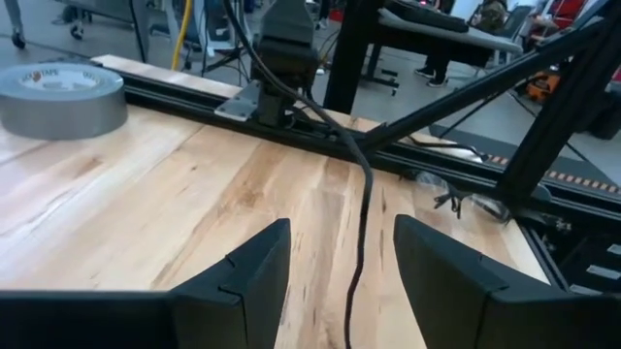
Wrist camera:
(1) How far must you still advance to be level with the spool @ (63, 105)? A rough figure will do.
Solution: It's 0.26 metres.
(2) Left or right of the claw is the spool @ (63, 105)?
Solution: Left, I think.
